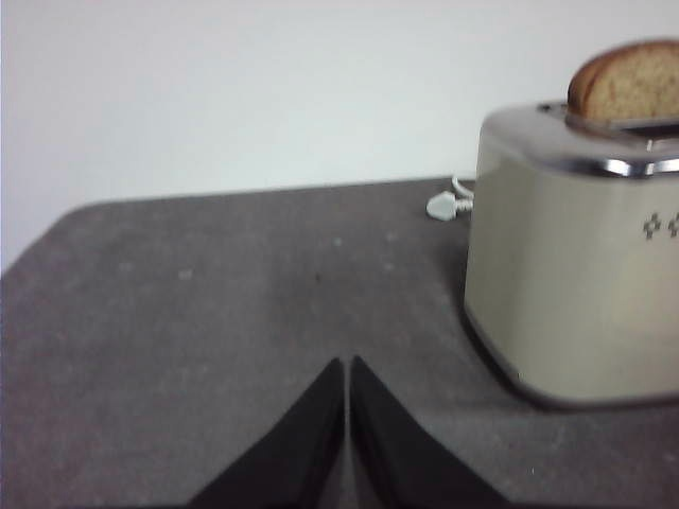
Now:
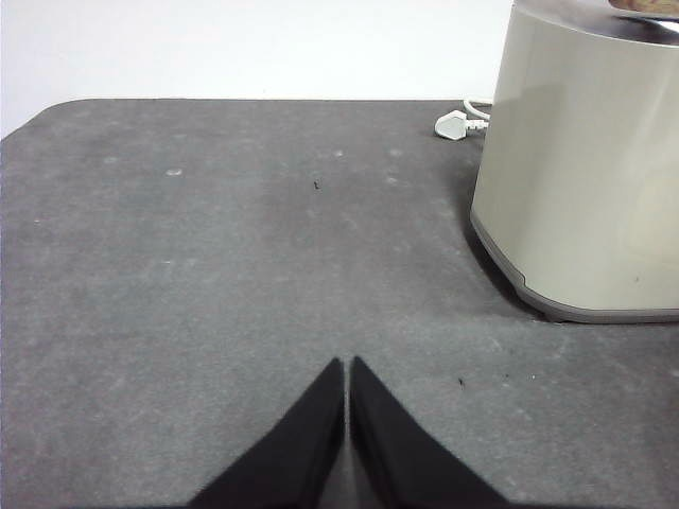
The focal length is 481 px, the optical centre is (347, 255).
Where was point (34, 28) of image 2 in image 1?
[51, 143]
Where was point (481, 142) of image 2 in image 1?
[469, 225]
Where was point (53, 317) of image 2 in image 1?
[79, 438]
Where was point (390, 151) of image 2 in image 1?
[387, 235]
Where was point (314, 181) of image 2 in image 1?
[316, 274]
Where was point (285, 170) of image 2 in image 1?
[289, 263]
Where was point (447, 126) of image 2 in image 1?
[438, 208]
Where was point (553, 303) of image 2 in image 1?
[547, 394]
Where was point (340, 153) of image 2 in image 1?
[339, 241]
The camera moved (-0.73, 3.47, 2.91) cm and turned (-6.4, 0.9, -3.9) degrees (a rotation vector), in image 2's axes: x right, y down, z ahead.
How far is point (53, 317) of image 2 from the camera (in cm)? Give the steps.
In image 1: (79, 438)
Lens distortion: small
Corrected for the turn = (79, 438) rotated by (6.4, -0.9, 3.9) degrees = (68, 362)
Disparity in y = 362 - 317 = 45 px
Pixels from centre = 362 - 255 = 107 px
Depth = (focal length * move down - pixels from centre * move ahead) / disparity = (481 * 3.47 - 107 * 2.91) / 45 = (1669.07 - 311.37) / 45 = 1357.7 / 45 = 30.2 cm
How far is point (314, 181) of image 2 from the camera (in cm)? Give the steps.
In image 1: (316, 274)
Lens distortion: small
Corrected for the turn = (316, 274) rotated by (6.4, -0.9, 3.9) degrees = (309, 218)
Disparity in y = 218 - 181 = 37 px
Pixels from centre = 218 - 255 = -37 px
Depth = (focal length * move down - pixels from centre * move ahead) / disparity = (481 * 3.47 - (-37) * 2.91) / 37 = (1669.07 - (-107.67)) / 37 = 1776.74 / 37 = 48.0 cm
